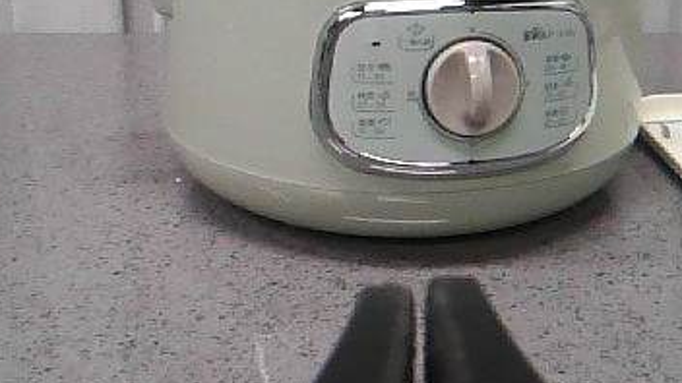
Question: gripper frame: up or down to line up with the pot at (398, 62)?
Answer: down

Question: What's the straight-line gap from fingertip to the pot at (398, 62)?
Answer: roughly 26.3 cm

